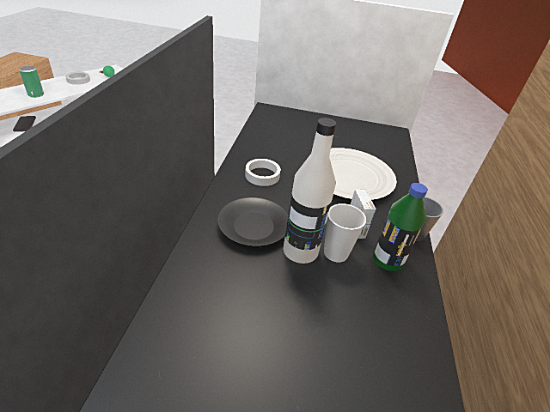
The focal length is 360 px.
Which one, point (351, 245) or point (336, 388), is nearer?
point (336, 388)

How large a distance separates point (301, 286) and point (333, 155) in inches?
19.26

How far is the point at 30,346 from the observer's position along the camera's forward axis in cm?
63.9

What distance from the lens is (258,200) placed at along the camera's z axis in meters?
0.87

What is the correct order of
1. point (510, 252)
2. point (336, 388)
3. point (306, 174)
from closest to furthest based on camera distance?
point (336, 388) < point (306, 174) < point (510, 252)

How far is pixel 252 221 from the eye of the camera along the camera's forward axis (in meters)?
0.83

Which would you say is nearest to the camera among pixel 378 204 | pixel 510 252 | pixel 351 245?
pixel 351 245

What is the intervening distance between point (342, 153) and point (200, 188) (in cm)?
61.6

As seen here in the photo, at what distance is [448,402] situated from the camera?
56.2 cm

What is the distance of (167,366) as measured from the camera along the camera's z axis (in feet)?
1.85

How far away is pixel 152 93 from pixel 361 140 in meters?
0.65

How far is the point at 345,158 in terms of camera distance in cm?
107.4

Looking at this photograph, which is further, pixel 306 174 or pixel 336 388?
pixel 306 174

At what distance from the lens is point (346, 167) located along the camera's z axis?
1043 mm

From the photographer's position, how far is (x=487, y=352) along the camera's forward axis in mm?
1059

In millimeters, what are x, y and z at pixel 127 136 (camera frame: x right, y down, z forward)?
(-332, -156, 822)

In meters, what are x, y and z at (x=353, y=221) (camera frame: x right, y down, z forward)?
(0.163, 0.031, 0.754)

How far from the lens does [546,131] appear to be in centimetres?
98.7

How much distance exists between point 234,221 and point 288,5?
0.73 meters

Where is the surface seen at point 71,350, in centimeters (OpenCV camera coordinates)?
(-42.9, 30.5, 76.9)

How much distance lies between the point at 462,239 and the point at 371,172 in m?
0.59

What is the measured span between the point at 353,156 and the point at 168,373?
769 mm

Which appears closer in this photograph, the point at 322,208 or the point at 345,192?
the point at 322,208
